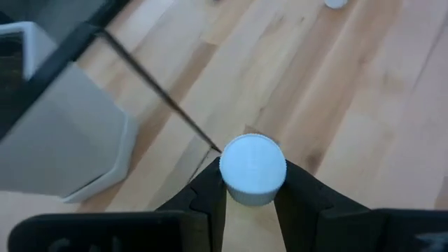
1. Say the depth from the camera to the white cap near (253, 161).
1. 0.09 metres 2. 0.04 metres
1.
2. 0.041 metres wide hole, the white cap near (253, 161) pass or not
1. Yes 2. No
1.
